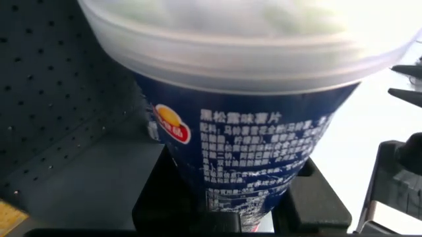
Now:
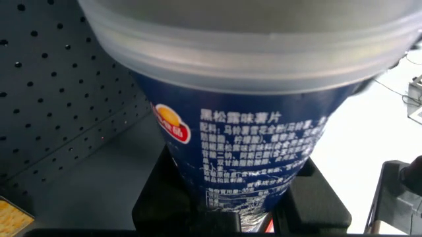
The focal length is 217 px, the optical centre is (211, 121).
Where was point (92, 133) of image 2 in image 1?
[79, 132]
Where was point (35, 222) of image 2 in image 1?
[31, 219]
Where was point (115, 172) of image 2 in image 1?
[104, 168]
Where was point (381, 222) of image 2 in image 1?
[377, 203]
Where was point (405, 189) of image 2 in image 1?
[402, 168]
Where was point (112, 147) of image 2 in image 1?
[101, 144]
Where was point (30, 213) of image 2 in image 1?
[24, 210]
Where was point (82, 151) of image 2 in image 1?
[72, 150]
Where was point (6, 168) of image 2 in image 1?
out of view
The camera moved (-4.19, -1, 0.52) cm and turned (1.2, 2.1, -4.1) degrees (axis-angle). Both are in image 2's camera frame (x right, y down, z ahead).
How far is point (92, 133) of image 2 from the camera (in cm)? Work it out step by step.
Match in image 1: (79, 132)
Lens distortion: small
Corrected for the turn = (79, 132) rotated by (-1.2, -2.1, 4.1) degrees = (67, 127)
Parallax in x = 67 - 92 = -25 px
Pixels from centre = 67 - 211 = -144 px
Depth = (focal length * move right - pixels from centre * move ahead) / parallax = (217 * (-4.19) - (-144) * 0.52) / (-25) = (-909.23 - (-74.88)) / (-25) = -834.35 / (-25) = 33.4 cm
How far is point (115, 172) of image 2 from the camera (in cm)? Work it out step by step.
Match in image 1: (104, 168)
Lens distortion: small
Corrected for the turn = (104, 168) rotated by (-1.2, -2.1, 4.1) degrees = (90, 165)
Parallax in x = 90 - 115 = -25 px
Pixels from centre = 90 - 211 = -121 px
Depth = (focal length * move right - pixels from centre * move ahead) / parallax = (217 * (-4.19) - (-121) * 0.52) / (-25) = (-909.23 - (-62.92)) / (-25) = -846.31 / (-25) = 33.9 cm
